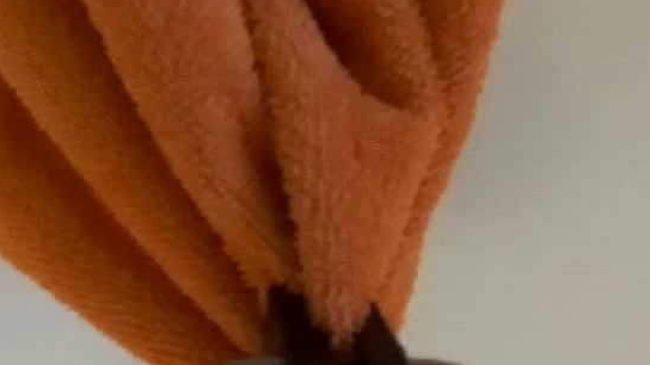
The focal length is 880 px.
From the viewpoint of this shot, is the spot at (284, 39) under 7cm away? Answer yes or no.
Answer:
no
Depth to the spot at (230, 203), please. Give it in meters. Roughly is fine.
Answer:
approx. 0.15m
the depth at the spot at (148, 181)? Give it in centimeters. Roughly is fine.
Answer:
approx. 17cm
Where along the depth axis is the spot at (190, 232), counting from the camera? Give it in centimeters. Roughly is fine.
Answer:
approx. 17cm
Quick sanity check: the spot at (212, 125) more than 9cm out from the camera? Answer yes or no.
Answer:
yes
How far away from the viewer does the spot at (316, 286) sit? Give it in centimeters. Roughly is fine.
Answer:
approx. 15cm
